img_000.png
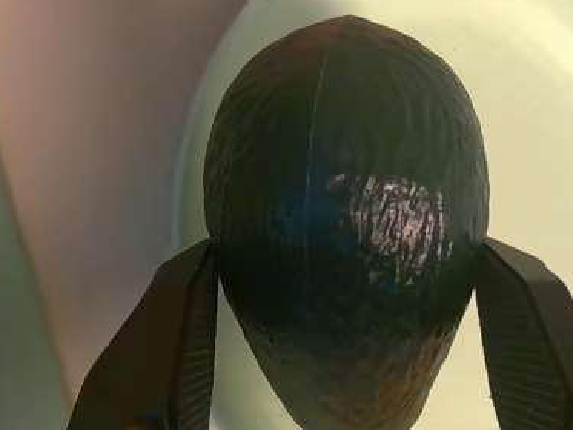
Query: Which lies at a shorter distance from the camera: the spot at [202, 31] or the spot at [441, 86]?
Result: The spot at [441, 86].
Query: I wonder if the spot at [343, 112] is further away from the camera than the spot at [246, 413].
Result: No.
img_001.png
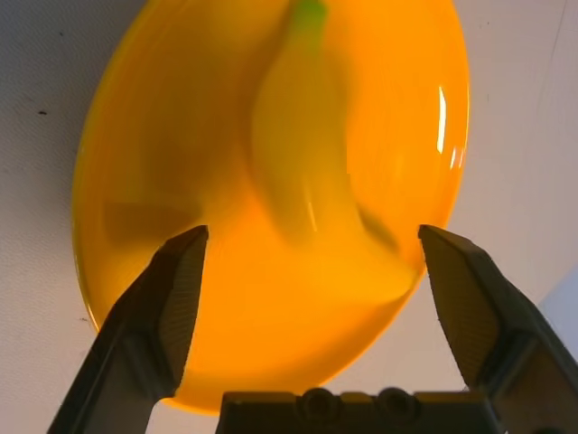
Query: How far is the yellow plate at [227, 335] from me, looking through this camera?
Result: 6.3 inches.
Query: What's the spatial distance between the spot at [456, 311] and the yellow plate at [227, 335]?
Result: 3.9 inches.
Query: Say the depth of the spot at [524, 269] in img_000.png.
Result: 4.2 inches.
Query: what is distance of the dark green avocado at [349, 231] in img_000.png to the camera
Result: 3.8 inches.
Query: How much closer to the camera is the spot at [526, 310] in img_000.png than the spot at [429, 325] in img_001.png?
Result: 7.6 inches.
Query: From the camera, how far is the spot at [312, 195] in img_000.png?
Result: 3.8 inches.
